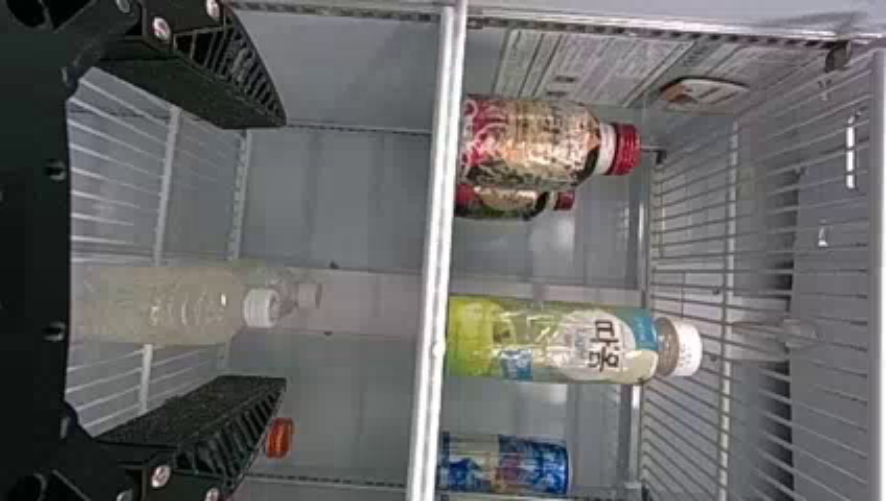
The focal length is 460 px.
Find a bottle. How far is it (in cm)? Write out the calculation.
Position in the image: (519, 339)
Edges: (571, 381), (577, 304)
Apparent size = √((577 − 571)² + (381 − 304)²) = 77 px
True size ≈ 5.2 cm
Depth = focal length × true size ÷ apparent size = 460 × 5.2 ÷ 77 = 31.1 cm
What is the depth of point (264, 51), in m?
0.397
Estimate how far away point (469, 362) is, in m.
0.301
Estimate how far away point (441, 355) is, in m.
0.267
